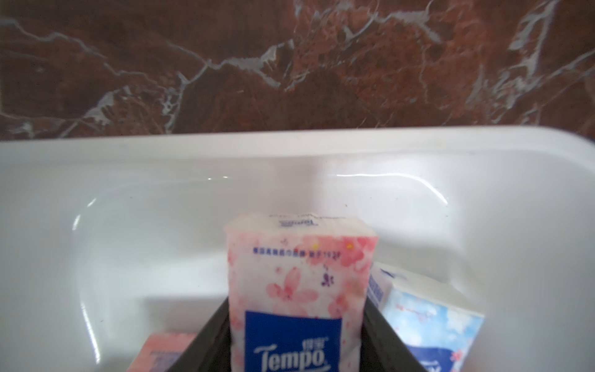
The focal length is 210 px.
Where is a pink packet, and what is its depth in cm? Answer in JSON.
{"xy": [300, 260], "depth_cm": 6.6}
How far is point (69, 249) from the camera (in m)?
0.114
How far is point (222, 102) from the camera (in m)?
0.112
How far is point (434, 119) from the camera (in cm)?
11.6
